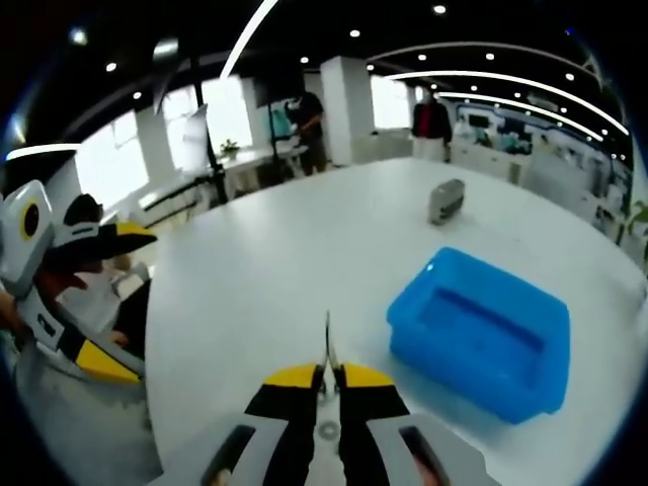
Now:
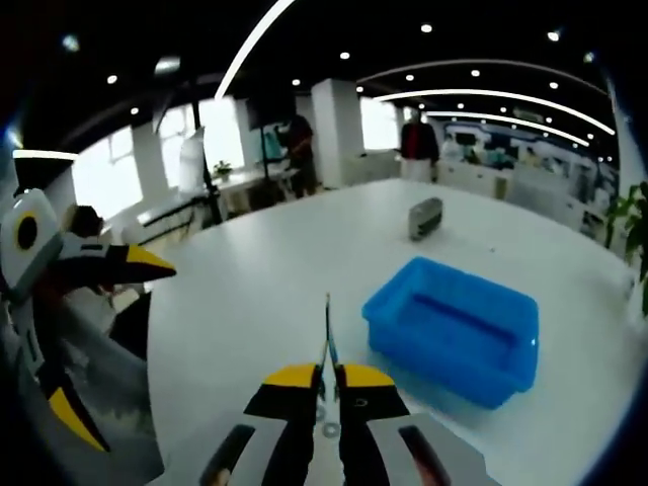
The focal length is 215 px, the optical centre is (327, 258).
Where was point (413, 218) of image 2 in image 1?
[435, 200]
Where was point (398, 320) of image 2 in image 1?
[421, 318]
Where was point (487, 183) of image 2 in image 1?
[501, 167]
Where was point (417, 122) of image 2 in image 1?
[429, 102]
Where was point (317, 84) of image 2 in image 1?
[326, 62]
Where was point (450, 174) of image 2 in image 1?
[463, 156]
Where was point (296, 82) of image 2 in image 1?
[304, 60]
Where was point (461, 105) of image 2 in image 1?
[474, 88]
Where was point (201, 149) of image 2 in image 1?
[205, 128]
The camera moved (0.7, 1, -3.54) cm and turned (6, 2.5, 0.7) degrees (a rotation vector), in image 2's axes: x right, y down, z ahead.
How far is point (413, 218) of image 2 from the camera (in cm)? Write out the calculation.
Match in image 1: (435, 200)
Lens distortion: too large to triangulate
Depth by eye ≈ 39.0 cm
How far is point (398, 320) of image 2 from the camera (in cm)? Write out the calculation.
Match in image 1: (421, 318)
Lens distortion: too large to triangulate
Depth by eye ≈ 23.4 cm
